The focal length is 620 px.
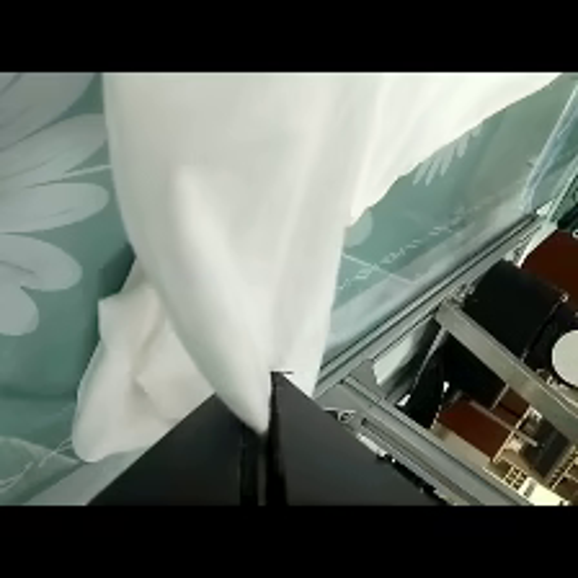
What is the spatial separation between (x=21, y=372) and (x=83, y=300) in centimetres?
2.9

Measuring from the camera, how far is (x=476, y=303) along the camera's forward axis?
0.586 m

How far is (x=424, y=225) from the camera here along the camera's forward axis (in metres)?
0.429

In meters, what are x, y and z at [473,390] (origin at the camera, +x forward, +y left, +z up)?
(0.623, -0.205, -0.093)

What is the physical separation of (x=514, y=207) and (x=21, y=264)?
0.562 meters

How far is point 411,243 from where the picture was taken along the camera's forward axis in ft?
1.399

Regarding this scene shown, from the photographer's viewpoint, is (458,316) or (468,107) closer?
(468,107)

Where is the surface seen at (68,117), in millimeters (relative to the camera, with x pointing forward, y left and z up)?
(152, 49, 45)

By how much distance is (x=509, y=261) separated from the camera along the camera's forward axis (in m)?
0.627

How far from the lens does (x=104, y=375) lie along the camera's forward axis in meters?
0.211

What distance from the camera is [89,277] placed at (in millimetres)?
189

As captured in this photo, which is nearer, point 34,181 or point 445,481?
point 34,181

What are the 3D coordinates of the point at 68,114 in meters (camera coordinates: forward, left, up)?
(0.151, 0.049, 0.045)

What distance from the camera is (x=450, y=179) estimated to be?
1.365 feet

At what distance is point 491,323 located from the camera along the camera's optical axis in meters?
0.574

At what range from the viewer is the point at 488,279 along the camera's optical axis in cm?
59.8

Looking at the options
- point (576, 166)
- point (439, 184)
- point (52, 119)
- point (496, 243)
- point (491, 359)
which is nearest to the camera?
point (52, 119)

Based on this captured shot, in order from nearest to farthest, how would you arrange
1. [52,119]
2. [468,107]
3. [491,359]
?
[52,119]
[468,107]
[491,359]

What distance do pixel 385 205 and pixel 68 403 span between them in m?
0.211

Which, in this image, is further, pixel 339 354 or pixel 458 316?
pixel 458 316

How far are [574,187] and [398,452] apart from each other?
2.059 ft

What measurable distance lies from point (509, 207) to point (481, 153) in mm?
184
